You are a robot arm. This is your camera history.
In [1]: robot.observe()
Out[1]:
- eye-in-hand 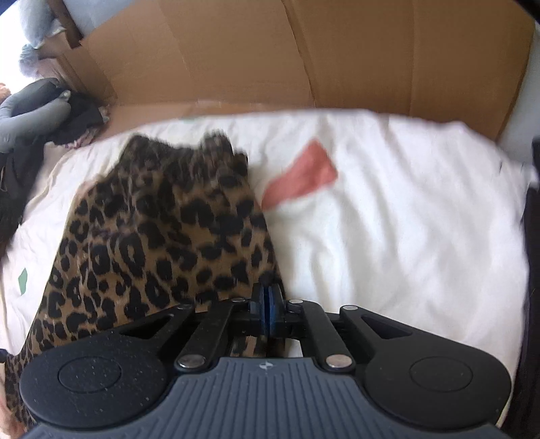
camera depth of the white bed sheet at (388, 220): 16.4 centimetres
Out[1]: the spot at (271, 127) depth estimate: 25.4 centimetres
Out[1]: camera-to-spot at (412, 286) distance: 13.8 centimetres
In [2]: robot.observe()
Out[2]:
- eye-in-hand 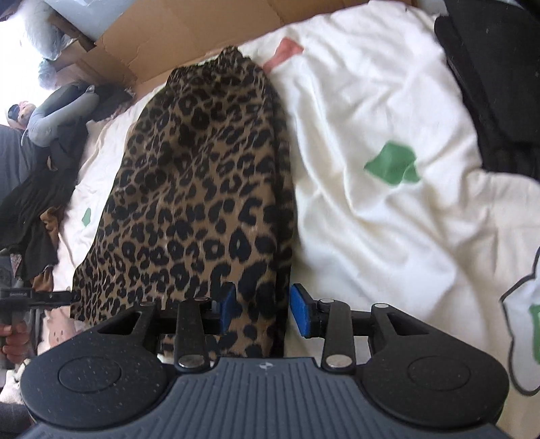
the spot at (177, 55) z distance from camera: 47.1 centimetres
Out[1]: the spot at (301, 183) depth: 20.4 centimetres
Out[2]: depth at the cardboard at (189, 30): 38.3 centimetres
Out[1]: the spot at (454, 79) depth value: 13.2 centimetres
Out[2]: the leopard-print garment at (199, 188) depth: 24.2 centimetres
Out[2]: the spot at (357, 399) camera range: 4.3 centimetres
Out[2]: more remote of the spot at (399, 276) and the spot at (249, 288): the spot at (249, 288)
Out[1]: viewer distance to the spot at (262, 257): 17.2 centimetres
